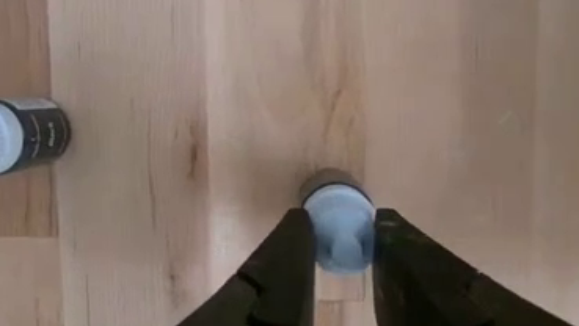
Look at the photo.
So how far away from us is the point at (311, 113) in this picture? roughly 13.9 cm
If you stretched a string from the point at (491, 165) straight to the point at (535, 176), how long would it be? roughly 1.2 cm
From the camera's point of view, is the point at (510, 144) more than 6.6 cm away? yes
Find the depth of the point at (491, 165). roughly 13.9 cm
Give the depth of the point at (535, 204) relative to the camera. roughly 13.9 cm
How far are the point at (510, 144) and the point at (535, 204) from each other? roughly 1.8 cm
